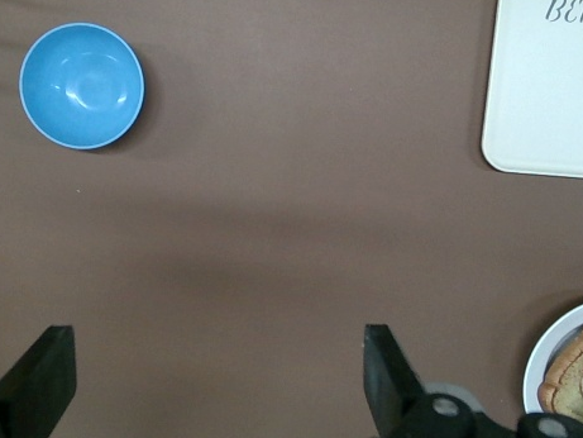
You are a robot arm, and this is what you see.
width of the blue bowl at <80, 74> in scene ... 5.2 inches
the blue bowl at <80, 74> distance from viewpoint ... 21.8 inches
